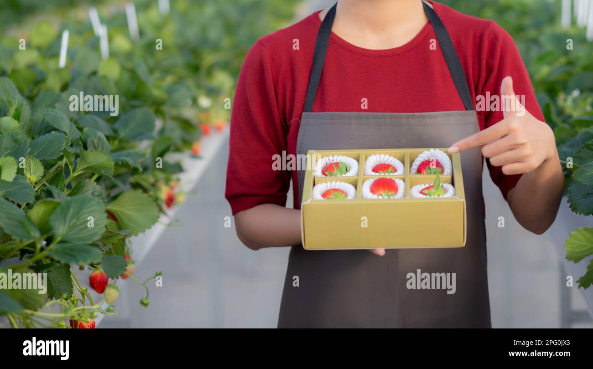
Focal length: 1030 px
Prompt: Let me know the depth of the yellow box. (in cm) A rough figure will do.
Response: ~145 centimeters

Prompt: please estimate depth for the green leaf at [79, 220]
(in cm) A rough figure will do.
Response: ~138 centimeters

Prompt: If I'm looking through this camera, how far away is the point at [117, 214] in cm? A rough figure will do.
Response: ~178 centimeters

Prompt: What's the camera's distance to the point at [136, 209] in cm? A rough figure will do.
Response: ~178 centimeters

Prompt: Could you estimate how far the point at [552, 169] is from the camera in cm? A rough figure will do.
Response: ~159 centimeters

